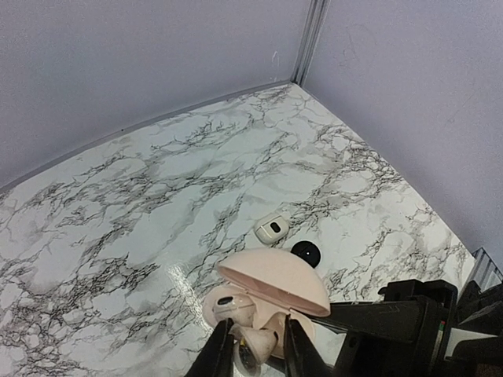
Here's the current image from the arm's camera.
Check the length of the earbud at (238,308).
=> approx. 0.6 in
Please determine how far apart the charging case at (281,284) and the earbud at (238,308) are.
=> approx. 0.8 in
